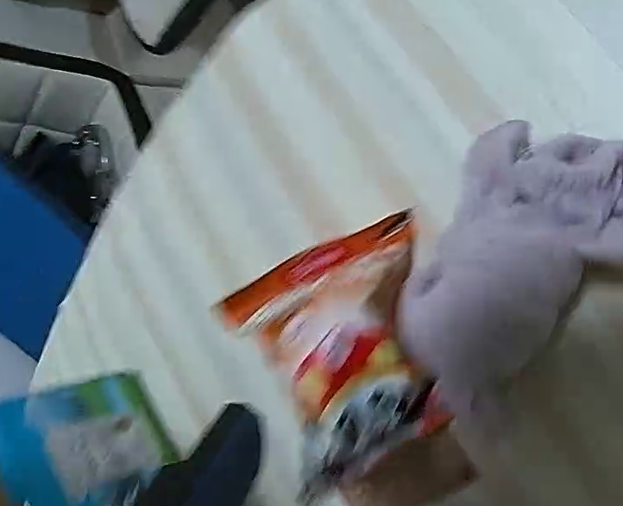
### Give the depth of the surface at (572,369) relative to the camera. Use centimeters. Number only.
16

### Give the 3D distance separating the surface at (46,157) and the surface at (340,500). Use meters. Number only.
0.83

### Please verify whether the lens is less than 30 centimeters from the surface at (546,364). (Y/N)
Y

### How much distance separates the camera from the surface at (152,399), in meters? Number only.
0.32

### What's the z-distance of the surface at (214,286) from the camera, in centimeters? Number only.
26

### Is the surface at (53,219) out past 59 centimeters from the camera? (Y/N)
Y

